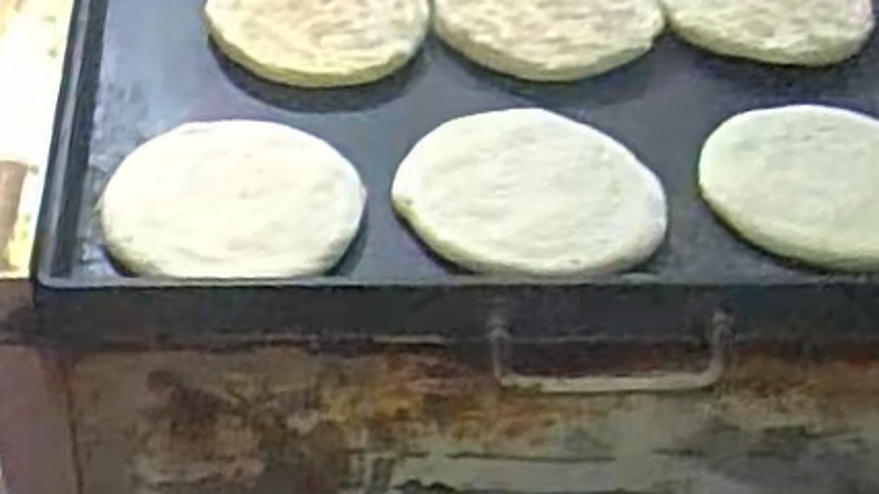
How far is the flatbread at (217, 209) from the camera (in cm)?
64.2
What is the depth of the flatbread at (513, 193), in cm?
66.7
